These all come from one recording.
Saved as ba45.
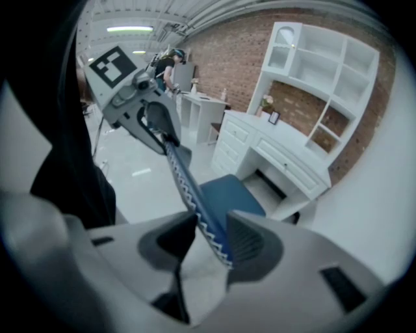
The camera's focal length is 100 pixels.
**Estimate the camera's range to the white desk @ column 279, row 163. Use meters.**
About 0.609 m.

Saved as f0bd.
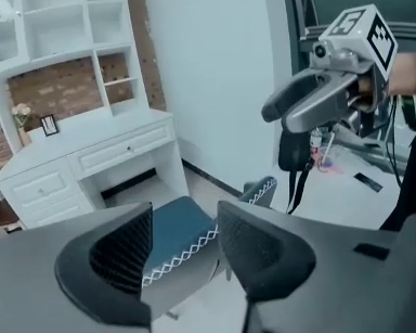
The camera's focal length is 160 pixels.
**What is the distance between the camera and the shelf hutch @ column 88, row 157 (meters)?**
About 0.684 m.

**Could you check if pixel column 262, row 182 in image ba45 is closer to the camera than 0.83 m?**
No.

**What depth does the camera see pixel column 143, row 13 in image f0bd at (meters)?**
About 1.005 m.

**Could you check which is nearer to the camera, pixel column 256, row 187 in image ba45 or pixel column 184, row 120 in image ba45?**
Pixel column 256, row 187 in image ba45.

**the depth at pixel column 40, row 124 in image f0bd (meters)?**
About 0.801 m.

